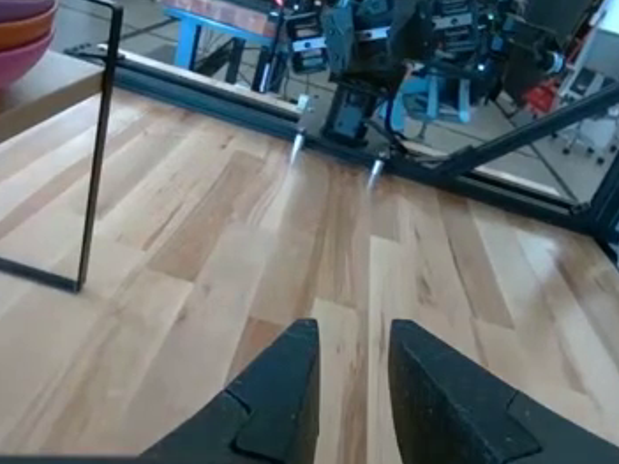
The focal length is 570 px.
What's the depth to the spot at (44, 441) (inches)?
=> Its depth is about 10.5 in.
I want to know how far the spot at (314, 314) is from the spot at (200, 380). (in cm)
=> 11.6 cm or so.
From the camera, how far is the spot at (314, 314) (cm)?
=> Somewhere near 42.2 cm.
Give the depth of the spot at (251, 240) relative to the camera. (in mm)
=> The depth is 491 mm.
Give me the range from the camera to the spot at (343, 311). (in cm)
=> It's about 43.7 cm away.
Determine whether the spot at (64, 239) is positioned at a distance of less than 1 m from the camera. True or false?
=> true
